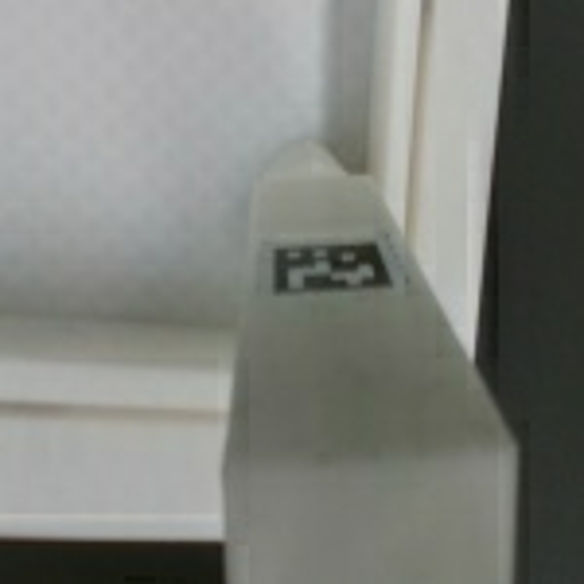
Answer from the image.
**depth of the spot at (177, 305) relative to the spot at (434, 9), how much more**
3cm

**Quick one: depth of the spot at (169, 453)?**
18cm

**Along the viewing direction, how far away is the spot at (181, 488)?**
18cm

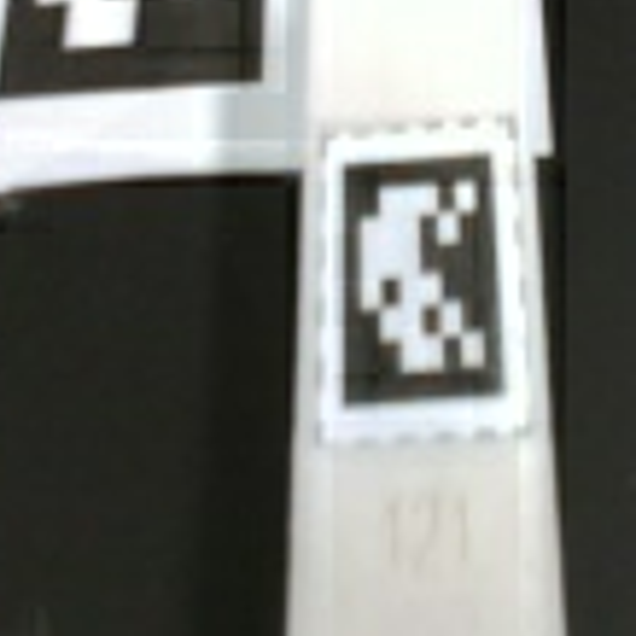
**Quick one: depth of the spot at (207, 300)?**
15cm

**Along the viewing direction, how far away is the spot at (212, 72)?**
16cm

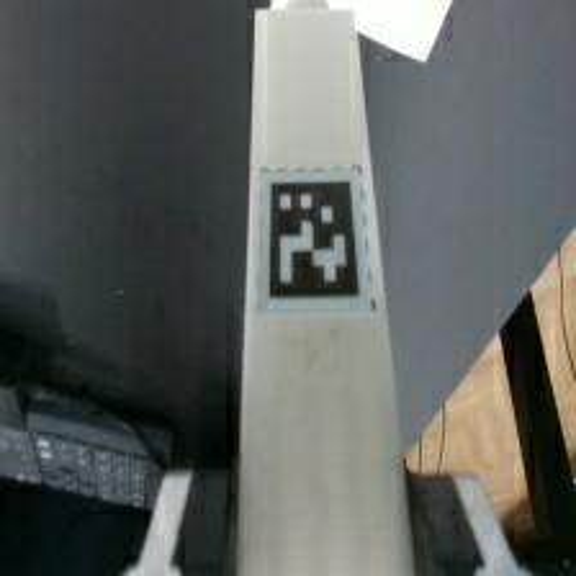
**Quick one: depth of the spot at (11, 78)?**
24cm

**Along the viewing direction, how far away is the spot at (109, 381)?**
41cm

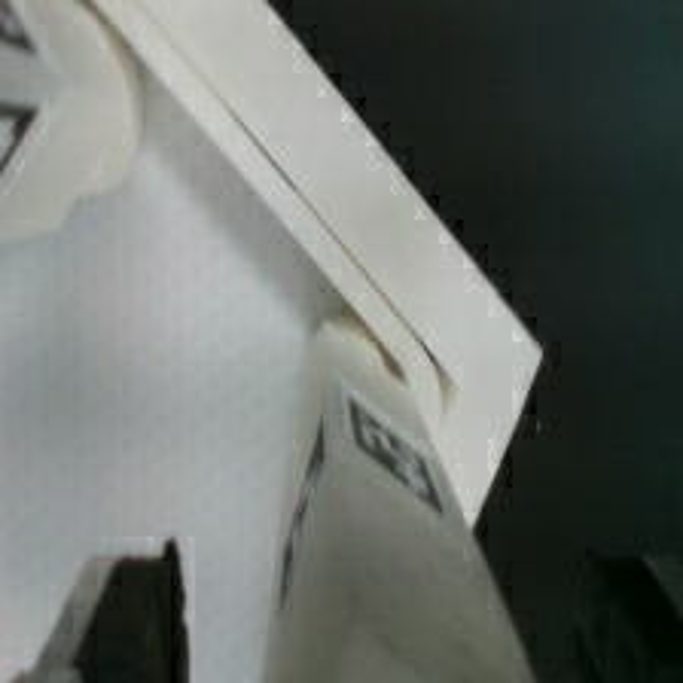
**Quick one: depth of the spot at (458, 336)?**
15cm

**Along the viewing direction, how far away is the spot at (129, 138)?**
15cm

